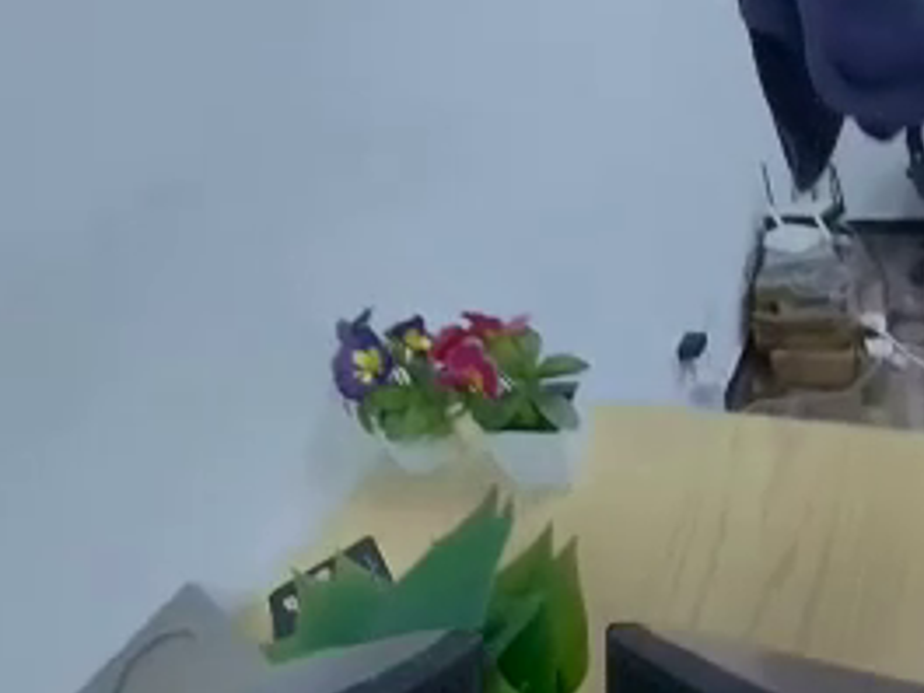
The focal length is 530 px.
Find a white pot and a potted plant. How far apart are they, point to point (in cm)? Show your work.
White pot: pixel (533, 463), depth: about 41.6 cm
Potted plant: pixel (519, 393), depth: about 38.6 cm
Gap across the image: about 5.8 cm
Depth gap = 41.6 - 38.6 = 3.0 cm
Straight-line distance = sqrt(gap across the image^2 + depth gap^2) = sqrt(5.8^2 + 3.0^2) = 6.5 cm
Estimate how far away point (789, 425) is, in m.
0.422
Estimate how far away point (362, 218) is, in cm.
49.0
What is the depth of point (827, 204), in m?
1.661
